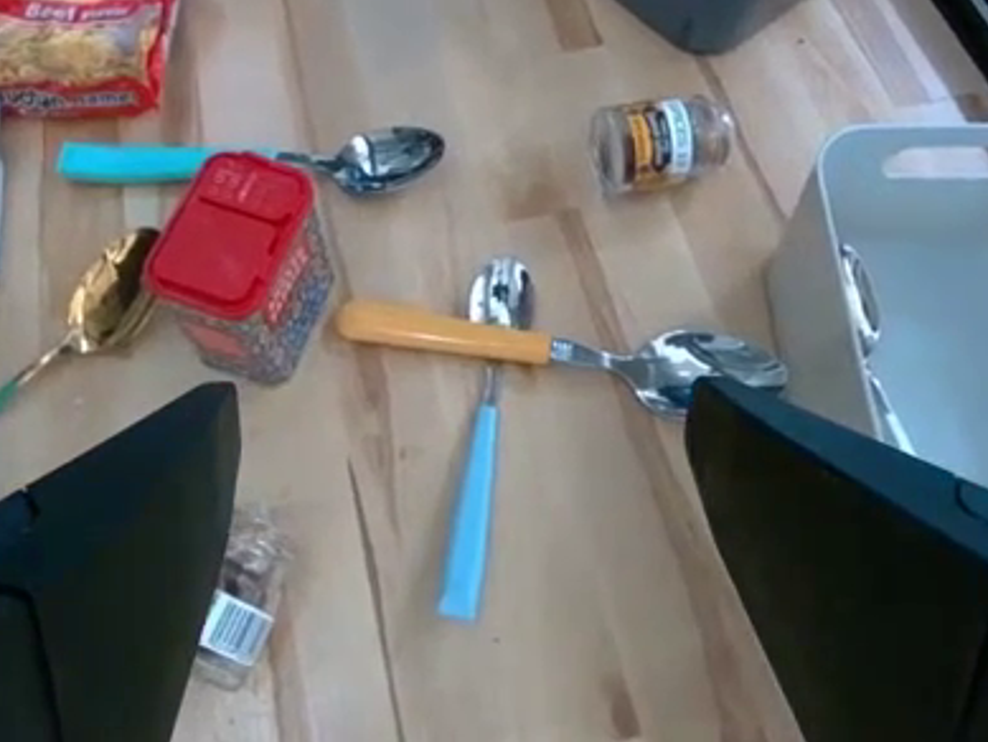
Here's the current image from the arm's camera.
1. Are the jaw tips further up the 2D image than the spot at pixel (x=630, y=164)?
No.
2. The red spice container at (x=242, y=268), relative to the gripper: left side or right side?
Left.
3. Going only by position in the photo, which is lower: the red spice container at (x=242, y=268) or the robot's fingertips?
The robot's fingertips.
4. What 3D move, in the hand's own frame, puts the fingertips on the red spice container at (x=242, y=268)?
Left by 7.1 cm / down by 4.5 cm / forward by 19.2 cm.
